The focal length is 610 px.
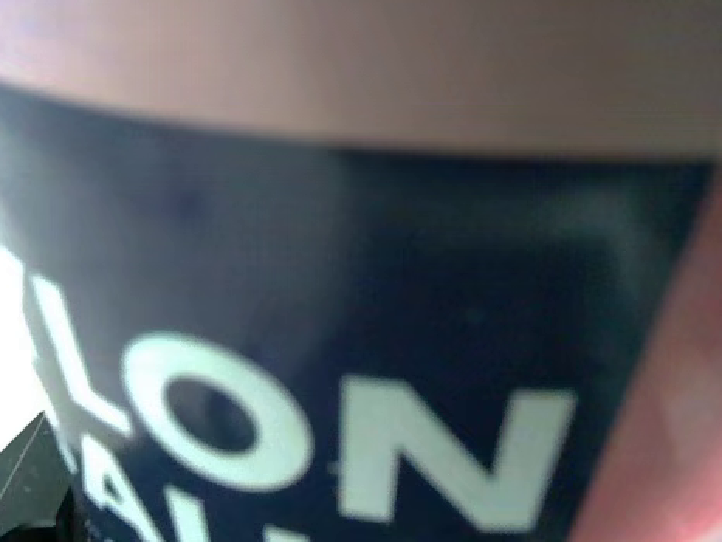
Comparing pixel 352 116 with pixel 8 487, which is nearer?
pixel 352 116

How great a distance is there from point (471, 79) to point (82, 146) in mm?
28

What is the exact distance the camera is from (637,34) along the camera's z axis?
0.110ft

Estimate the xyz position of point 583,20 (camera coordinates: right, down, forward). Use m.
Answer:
(0.017, -0.019, 0.046)

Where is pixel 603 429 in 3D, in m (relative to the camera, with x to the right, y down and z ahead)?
(0.016, 0.011, 0.042)

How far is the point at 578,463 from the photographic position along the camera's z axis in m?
0.043

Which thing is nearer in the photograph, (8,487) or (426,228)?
(426,228)

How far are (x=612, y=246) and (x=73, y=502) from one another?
2.21 inches

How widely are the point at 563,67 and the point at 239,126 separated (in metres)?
0.028

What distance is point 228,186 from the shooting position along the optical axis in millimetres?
35

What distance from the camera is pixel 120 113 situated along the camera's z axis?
3.5 centimetres

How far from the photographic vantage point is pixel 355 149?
0.032 m

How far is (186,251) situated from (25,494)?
0.041m

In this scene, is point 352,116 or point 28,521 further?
point 28,521

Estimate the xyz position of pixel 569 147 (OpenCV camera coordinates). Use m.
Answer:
(0.011, -0.006, 0.032)

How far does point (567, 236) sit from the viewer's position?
3.5cm

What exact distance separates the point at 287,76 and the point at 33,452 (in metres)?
0.055

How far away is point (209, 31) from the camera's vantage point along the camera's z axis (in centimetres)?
3.2

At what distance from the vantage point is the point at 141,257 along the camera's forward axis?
0.039 meters

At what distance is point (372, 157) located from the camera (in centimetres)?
3.2
